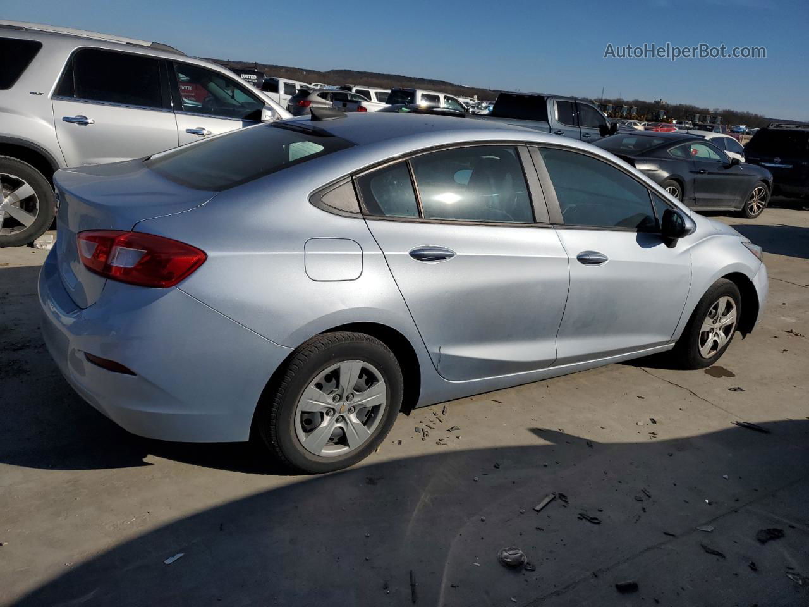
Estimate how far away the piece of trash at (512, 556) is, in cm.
282.8
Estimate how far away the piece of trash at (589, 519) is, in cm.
314.6
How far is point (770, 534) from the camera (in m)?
3.163
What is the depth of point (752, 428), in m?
4.254
